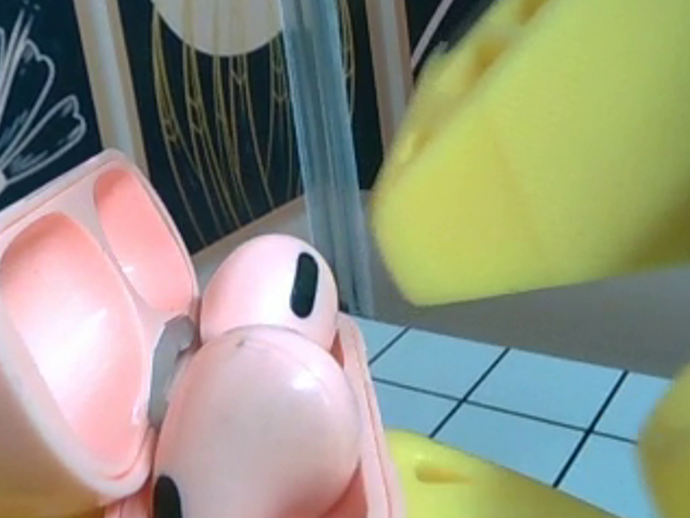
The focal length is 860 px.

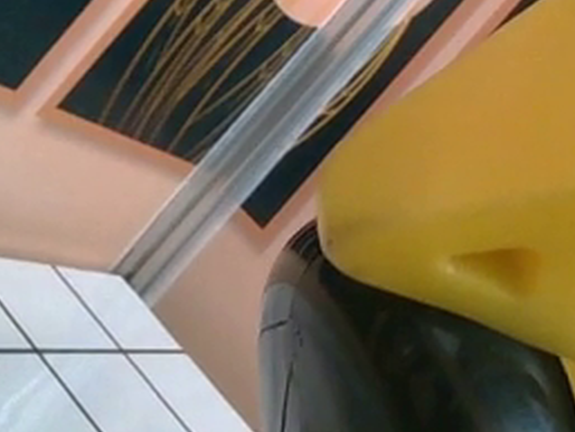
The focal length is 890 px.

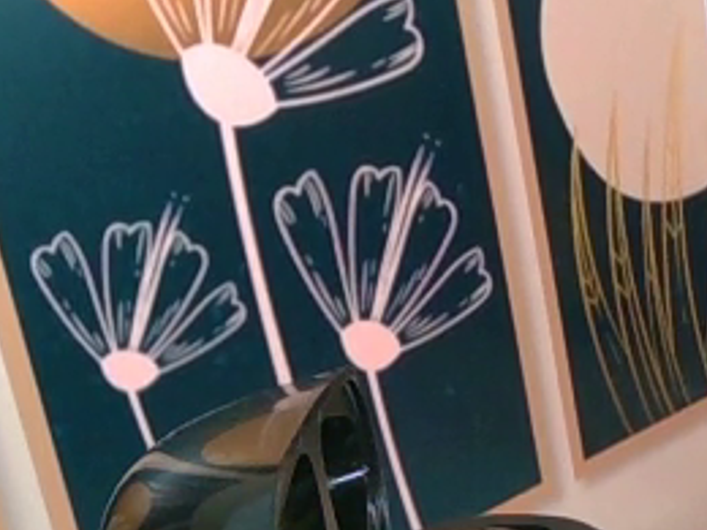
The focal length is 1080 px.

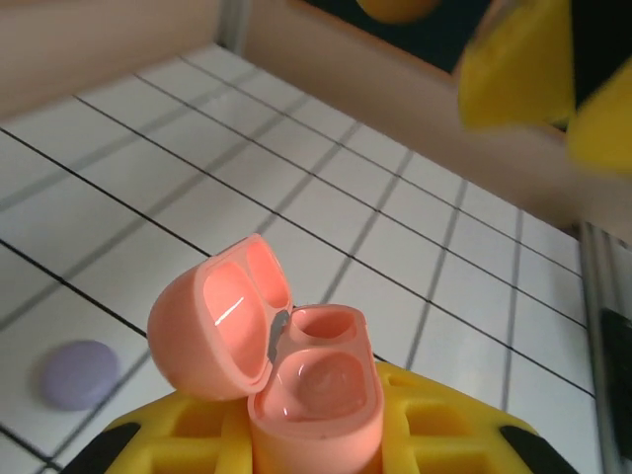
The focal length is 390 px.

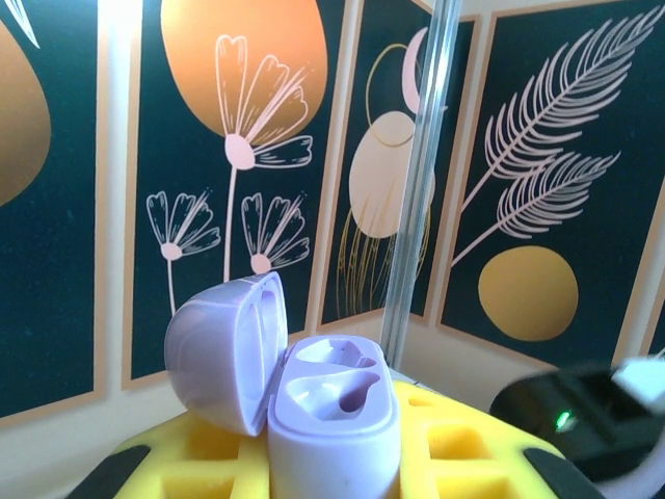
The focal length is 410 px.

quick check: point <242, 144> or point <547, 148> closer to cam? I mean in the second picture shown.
point <547, 148>
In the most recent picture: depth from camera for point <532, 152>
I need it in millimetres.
Depth: 735 millimeters.
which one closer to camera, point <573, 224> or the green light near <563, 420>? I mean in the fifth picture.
The closer one is the green light near <563, 420>.
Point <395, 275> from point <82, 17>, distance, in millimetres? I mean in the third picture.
They're about 228 millimeters apart.
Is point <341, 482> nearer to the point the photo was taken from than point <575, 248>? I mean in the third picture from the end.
yep
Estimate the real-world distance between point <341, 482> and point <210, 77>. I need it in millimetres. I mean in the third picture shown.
Approximately 523 millimeters.
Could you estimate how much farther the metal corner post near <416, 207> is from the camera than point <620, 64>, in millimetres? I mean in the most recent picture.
by 240 millimeters
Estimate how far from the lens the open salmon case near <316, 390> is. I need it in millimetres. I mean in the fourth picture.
The camera is 71 millimeters from the open salmon case near <316, 390>.
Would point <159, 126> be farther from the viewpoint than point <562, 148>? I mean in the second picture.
yep
